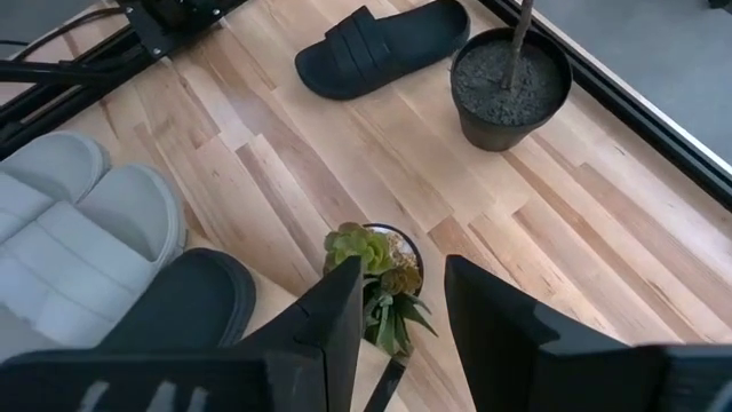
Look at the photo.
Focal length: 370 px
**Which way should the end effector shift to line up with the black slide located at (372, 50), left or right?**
Left.

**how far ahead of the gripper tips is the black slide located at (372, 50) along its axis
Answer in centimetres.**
43.4 cm.

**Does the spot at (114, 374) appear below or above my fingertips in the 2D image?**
Below.

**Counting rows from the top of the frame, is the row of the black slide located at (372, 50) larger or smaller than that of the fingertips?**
Smaller.

